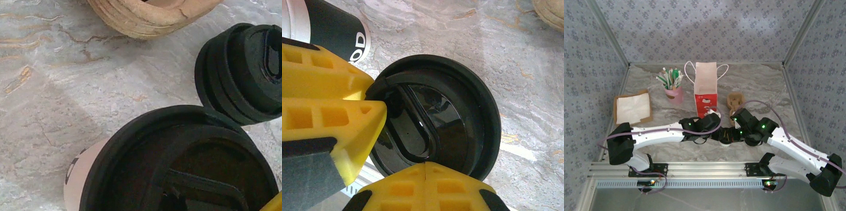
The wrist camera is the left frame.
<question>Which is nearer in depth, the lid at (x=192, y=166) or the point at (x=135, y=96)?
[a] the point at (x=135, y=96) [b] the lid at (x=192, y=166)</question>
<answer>[b]</answer>
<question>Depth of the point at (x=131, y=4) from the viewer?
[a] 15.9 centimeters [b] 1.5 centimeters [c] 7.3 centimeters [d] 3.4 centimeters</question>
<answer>[a]</answer>
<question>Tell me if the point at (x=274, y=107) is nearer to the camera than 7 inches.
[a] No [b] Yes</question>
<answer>[a]</answer>
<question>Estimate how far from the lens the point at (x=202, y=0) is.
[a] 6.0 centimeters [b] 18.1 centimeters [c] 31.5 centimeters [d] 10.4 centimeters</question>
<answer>[b]</answer>
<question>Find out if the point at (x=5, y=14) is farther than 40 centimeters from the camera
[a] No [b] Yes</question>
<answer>[a]</answer>
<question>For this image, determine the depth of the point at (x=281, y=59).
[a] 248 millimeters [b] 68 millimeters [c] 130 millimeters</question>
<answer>[a]</answer>
